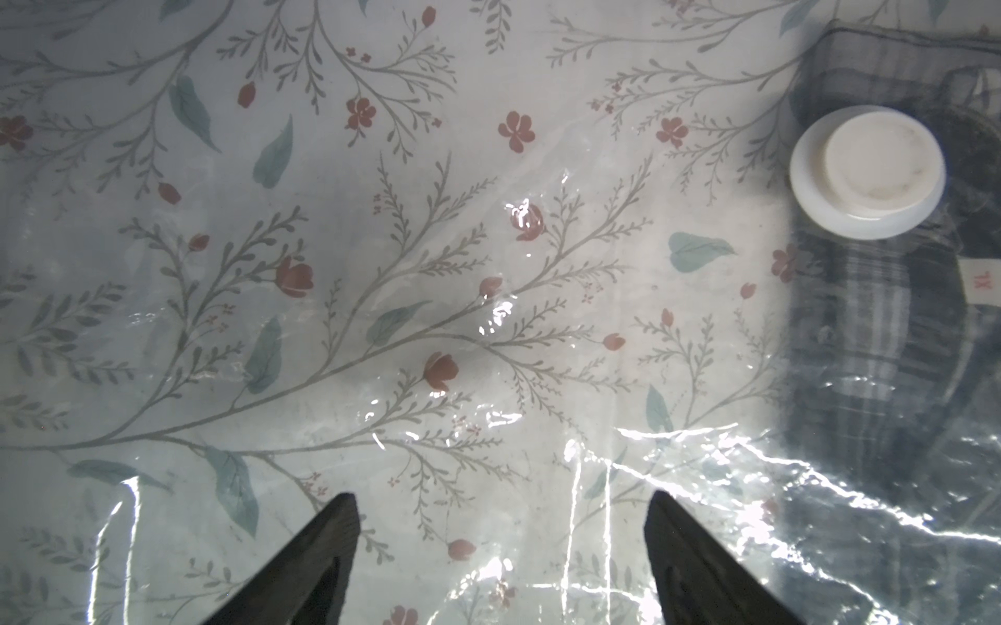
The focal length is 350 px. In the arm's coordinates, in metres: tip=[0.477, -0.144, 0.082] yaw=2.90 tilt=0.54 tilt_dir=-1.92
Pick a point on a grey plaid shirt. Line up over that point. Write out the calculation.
Grey plaid shirt: at (866, 334)
Going straight down, the gripper lands at: (491, 441)
Error right in the picture ≈ 0.164 m
Error up in the picture ≈ 0.045 m
Picture right, in the arm's axes = (cos(yaw), sin(yaw)) = (cos(2.90), sin(2.90)) = (-0.971, 0.239)
Picture up, in the arm's axes = (-sin(yaw), cos(yaw)) = (-0.239, -0.971)
Move = error right × picture right + error up × picture up = 0.164 × (-0.971, 0.239) + 0.045 × (-0.239, -0.971) = (-0.170, -0.004) m
Target = tip + move = (0.477, -0.144) + (-0.170, -0.004) = (0.307, -0.148) m
Distance to move = √((-0.170)² + (-0.004)²) = 0.170 m
Lined up to begin with (within 0.02 m)? 0.170 ≥ 0.02, so no
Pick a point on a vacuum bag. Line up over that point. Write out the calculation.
Vacuum bag: at (705, 488)
Going straight down, the gripper lands at: (491, 441)
Error right in the picture ≈ 0.099 m
Error up in the picture ≈ -0.022 m
Picture right, in the arm's axes = (cos(yaw), sin(yaw)) = (cos(2.90), sin(2.90)) = (-0.971, 0.239)
Picture up, in the arm's axes = (-sin(yaw), cos(yaw)) = (-0.239, -0.971)
Move = error right × picture right + error up × picture up = 0.099 × (-0.971, 0.239) + (-0.022) × (-0.239, -0.971) = (-0.091, 0.045) m
Target = tip + move = (0.477, -0.144) + (-0.091, 0.045) = (0.386, -0.099) m
Distance to move = √((-0.091)² + 0.045²) = 0.102 m
Lined up to begin with (within 0.02 m)? 0.102 ≥ 0.02, so no
